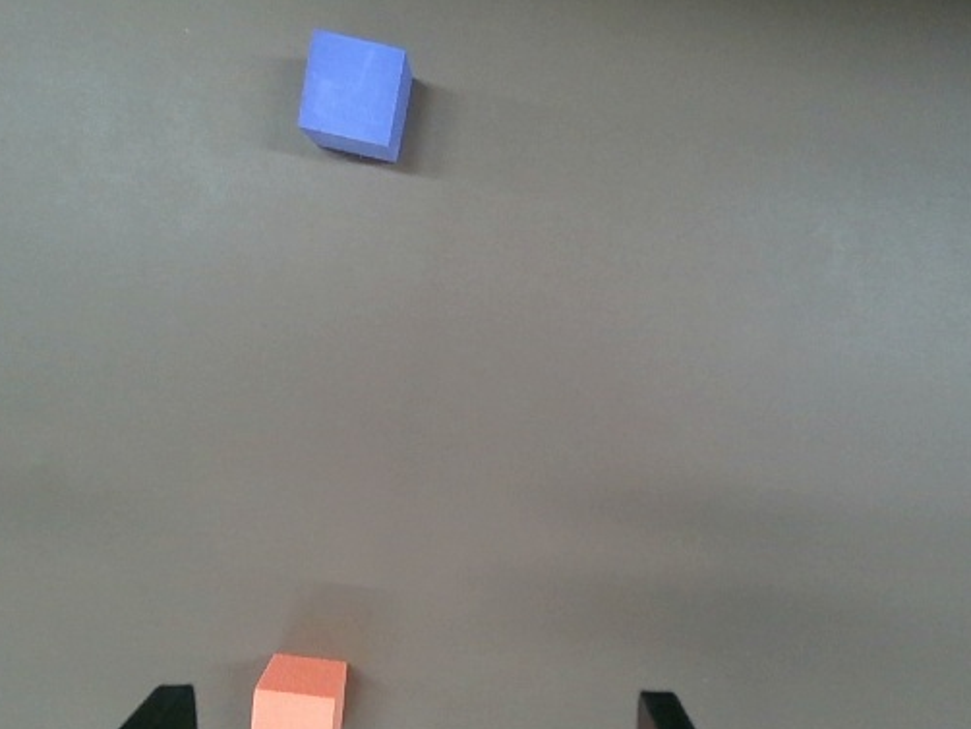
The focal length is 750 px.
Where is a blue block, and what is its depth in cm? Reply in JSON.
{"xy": [358, 80], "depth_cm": 47.3}
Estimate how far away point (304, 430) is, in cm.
57.0
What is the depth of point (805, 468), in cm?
58.1
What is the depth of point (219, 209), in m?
0.540
